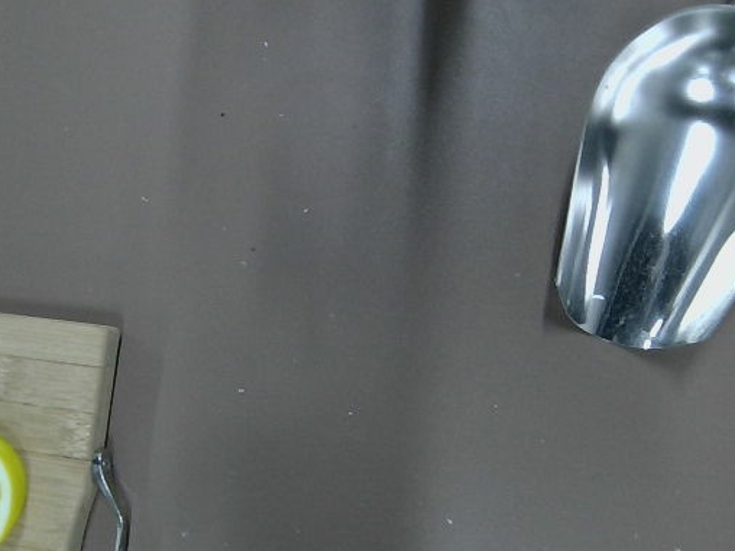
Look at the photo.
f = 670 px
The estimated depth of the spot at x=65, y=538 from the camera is 0.31 m.
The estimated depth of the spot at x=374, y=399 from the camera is 0.32 m.
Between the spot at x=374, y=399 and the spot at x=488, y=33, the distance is 0.19 m.
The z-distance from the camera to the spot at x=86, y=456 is 0.31 m.
